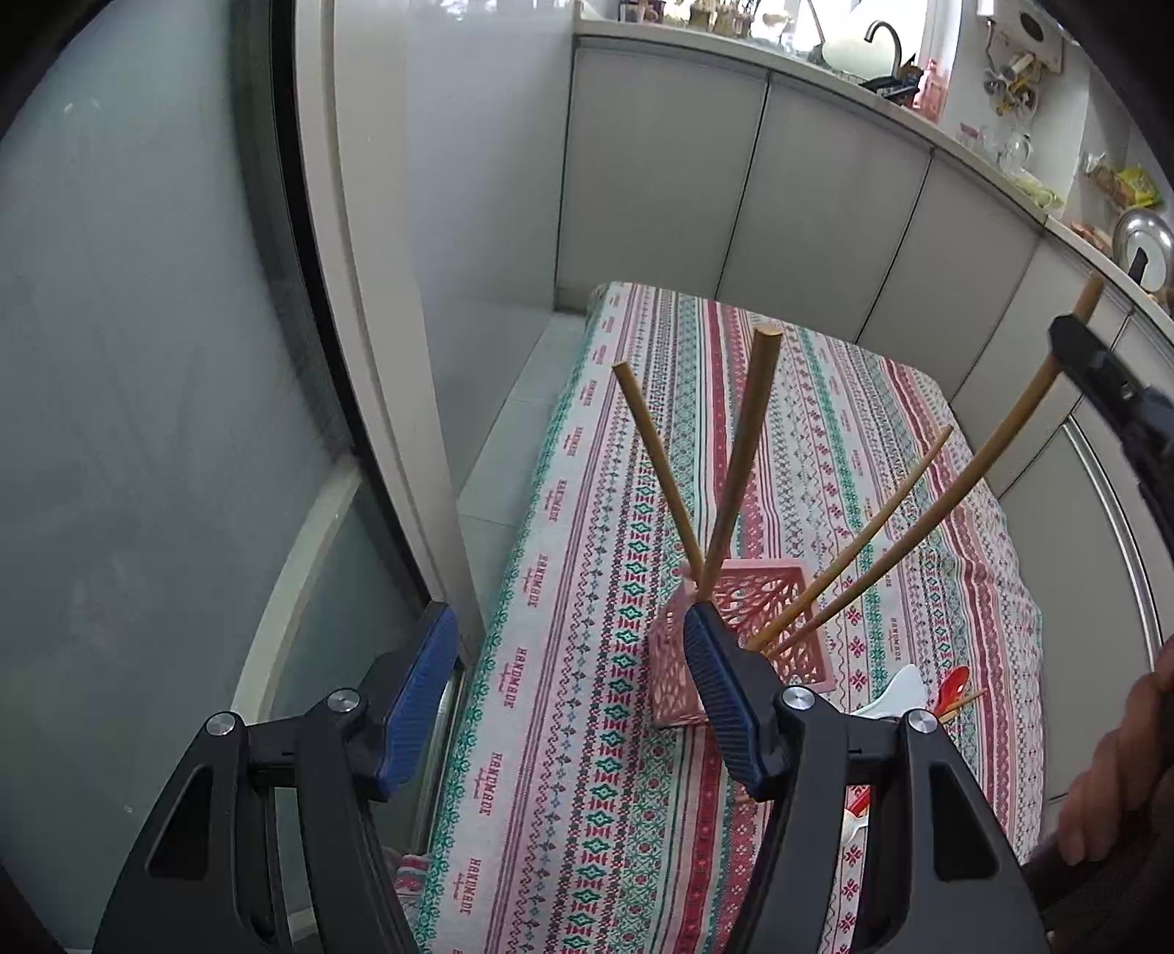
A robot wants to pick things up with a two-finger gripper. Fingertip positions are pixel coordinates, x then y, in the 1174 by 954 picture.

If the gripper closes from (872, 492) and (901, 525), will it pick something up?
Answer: Yes

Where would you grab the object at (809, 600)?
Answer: [[853, 509], [889, 547]]

